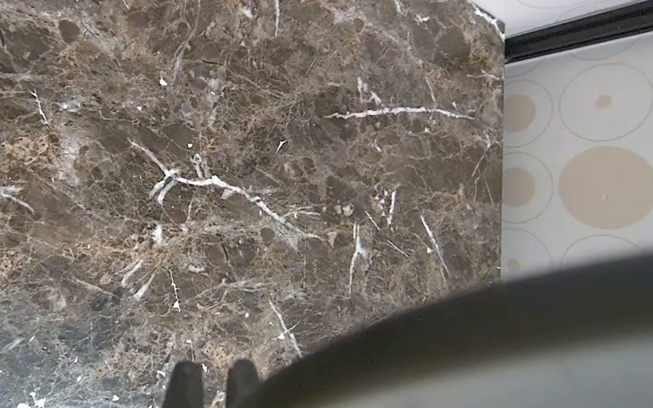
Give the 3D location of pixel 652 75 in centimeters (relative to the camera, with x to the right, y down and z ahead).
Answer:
(40.7, -16.6, 68.5)

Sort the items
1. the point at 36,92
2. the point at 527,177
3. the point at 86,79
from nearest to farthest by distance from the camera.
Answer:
1. the point at 36,92
2. the point at 86,79
3. the point at 527,177

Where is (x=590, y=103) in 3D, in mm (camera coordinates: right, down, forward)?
(358, -142, 730)

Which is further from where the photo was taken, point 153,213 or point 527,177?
point 527,177

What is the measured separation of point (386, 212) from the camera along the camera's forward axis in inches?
21.54

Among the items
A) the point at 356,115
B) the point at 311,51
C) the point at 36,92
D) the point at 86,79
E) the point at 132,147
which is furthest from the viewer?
the point at 356,115

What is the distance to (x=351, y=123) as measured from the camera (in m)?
0.508

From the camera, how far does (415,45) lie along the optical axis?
0.585m

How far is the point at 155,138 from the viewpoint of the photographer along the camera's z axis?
344mm

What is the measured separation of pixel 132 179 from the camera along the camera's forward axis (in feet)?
1.086

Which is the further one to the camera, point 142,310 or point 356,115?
point 356,115

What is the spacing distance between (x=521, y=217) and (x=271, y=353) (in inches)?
19.50

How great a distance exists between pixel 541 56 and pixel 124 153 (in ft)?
2.228

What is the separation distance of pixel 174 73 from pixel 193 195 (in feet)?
0.336

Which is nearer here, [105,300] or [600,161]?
[105,300]

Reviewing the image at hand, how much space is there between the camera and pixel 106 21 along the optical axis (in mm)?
309

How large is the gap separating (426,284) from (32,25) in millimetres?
507

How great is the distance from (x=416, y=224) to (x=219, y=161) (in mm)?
283

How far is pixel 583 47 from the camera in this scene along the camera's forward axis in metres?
0.735

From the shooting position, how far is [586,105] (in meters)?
0.732

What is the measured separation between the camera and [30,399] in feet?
0.937

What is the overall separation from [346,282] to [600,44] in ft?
1.704

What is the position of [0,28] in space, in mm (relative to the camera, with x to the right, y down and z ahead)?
(-232, -116, 255)
